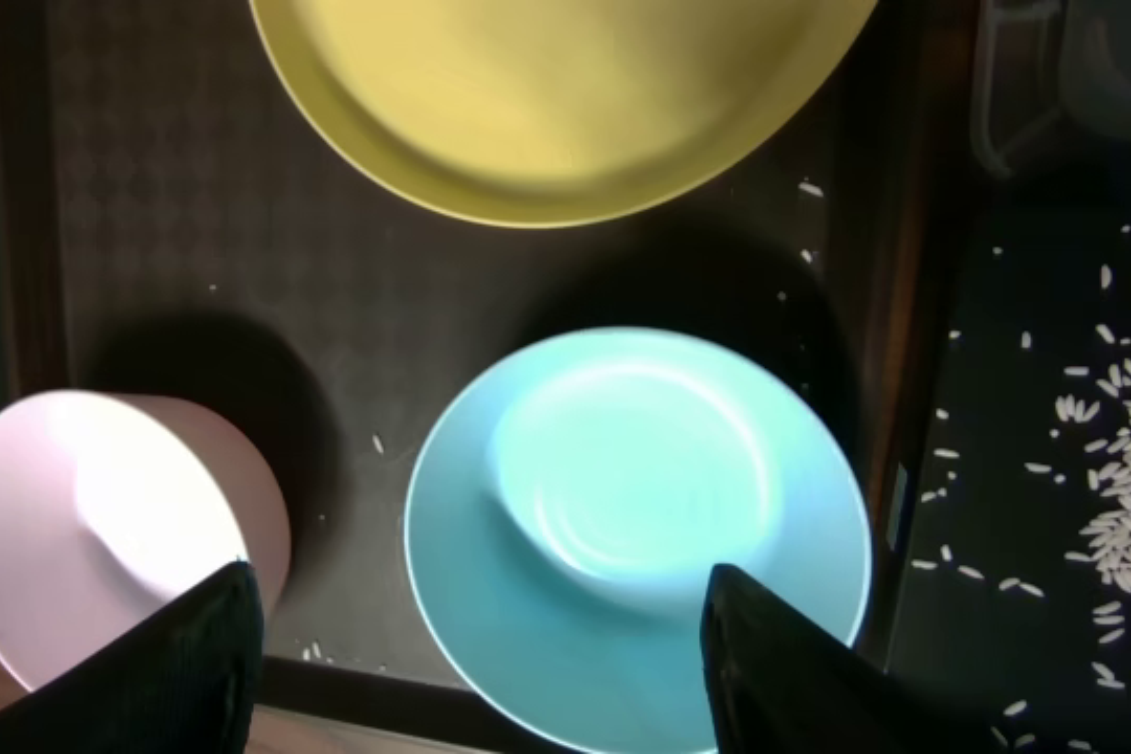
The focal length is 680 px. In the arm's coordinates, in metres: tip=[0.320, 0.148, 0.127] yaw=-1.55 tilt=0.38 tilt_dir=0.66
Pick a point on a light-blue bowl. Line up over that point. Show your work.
Light-blue bowl: at (631, 463)
Spot straight below the gripper: (570, 434)
Error right in the image: about 0.020 m
Error up in the image: about -0.008 m
Image right, in the arm's axes = (cos(yaw), sin(yaw)) = (cos(-1.55), sin(-1.55)) = (0.021, -1.000)
Image up, in the arm's axes = (-sin(yaw), cos(yaw)) = (1.000, 0.021)
Move = error right * image right + error up * image up = 0.020 * (0.021, -1.000) + (-0.008) * (1.000, 0.021) = (-0.008, -0.020) m
Goal = tip + move = (0.320, 0.148) + (-0.008, -0.020) = (0.312, 0.128) m
Distance to move = sqrt((-0.008)^2 + (-0.020)^2) = 0.022 m
Lined up to begin with (within 0.02 m)? 0.022 >= 0.02, so no
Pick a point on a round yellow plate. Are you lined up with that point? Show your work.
Round yellow plate: at (537, 114)
Spot straight below the gripper: (570, 434)
Error right in the image: about -0.013 m
Error up in the image: about 0.100 m
Image right, in the arm's axes = (cos(yaw), sin(yaw)) = (cos(-1.55), sin(-1.55)) = (0.021, -1.000)
Image up, in the arm's axes = (-sin(yaw), cos(yaw)) = (1.000, 0.021)
Move = error right * image right + error up * image up = -0.013 * (0.021, -1.000) + 0.100 * (1.000, 0.021) = (0.100, 0.015) m
Goal = tip + move = (0.320, 0.148) + (0.100, 0.015) = (0.420, 0.163) m
Distance to move = sqrt(0.100^2 + 0.015^2) = 0.101 m
Lined up (within 0.02 m)? 0.101 >= 0.02, so no
